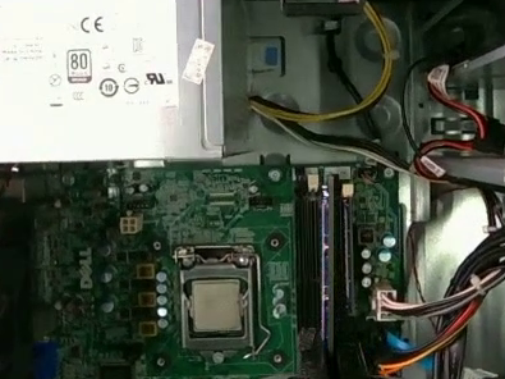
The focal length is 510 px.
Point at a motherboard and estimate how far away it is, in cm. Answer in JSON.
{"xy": [175, 273], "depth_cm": 32.3}
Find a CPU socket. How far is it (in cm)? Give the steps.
Pixel: (217, 274)
Edge pixels: (216, 245), (218, 350)
Apparent size = sqrt((218 - 216)^2 + (350 - 245)^2) = 105 px
Actual size ≈ 6.6 cm
Distance = focal length * actual size / apparent size = 510 * 6.6 / 105 = 32.1 cm
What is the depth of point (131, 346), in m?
0.324
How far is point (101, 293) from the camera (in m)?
0.324
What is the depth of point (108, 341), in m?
0.324
